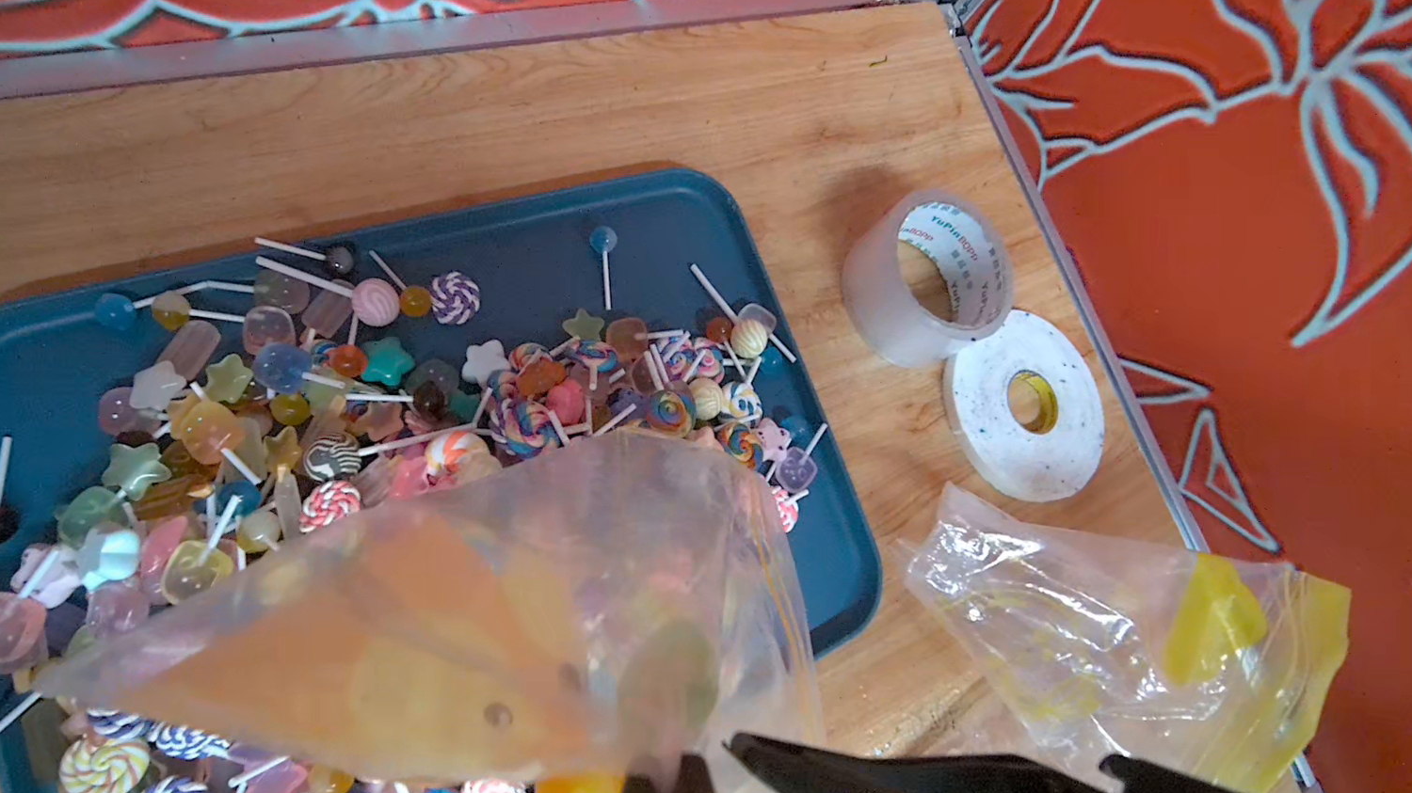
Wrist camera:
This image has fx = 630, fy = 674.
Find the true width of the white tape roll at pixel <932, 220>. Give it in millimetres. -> around 103 mm
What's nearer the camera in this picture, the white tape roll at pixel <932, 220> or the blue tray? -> the blue tray
